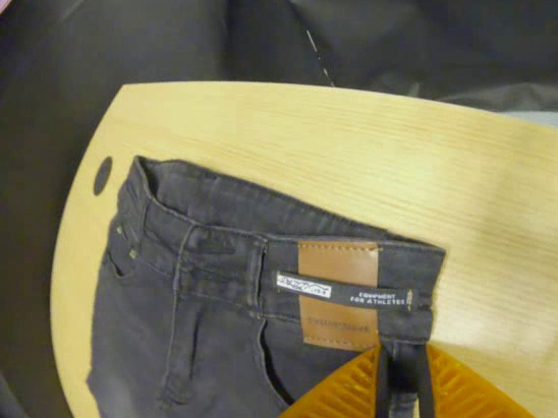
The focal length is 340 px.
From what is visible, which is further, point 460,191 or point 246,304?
point 246,304

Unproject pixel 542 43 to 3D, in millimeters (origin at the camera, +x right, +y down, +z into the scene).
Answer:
(579, -483, 503)

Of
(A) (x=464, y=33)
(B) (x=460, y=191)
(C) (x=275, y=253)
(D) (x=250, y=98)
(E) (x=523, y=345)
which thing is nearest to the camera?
(E) (x=523, y=345)

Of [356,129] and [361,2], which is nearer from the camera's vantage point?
[356,129]

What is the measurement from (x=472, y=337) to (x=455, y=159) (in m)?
0.100

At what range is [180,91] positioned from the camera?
1.072ft

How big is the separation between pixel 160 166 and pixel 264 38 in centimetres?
59.3

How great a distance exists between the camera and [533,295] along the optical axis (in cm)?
10.6

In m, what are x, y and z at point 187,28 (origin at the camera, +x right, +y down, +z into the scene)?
(-0.224, -0.394, 0.556)

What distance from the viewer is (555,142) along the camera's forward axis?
0.113 metres

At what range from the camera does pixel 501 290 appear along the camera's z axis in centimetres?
11.5

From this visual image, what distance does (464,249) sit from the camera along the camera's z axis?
129mm

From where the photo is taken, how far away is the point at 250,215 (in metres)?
0.194

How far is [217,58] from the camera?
2.073 feet

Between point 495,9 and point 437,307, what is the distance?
0.759m

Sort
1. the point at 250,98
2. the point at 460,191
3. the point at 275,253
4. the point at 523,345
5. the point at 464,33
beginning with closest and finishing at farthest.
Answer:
the point at 523,345 < the point at 460,191 < the point at 275,253 < the point at 250,98 < the point at 464,33

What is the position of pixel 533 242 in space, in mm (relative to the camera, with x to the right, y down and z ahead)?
(110, 17, 111)

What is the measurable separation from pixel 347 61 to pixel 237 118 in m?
0.720

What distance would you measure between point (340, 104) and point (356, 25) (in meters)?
0.668

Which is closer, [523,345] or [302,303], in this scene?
[523,345]

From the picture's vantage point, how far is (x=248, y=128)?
233 millimetres

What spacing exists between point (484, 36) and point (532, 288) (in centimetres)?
78.1

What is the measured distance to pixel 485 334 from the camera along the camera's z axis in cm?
11.4
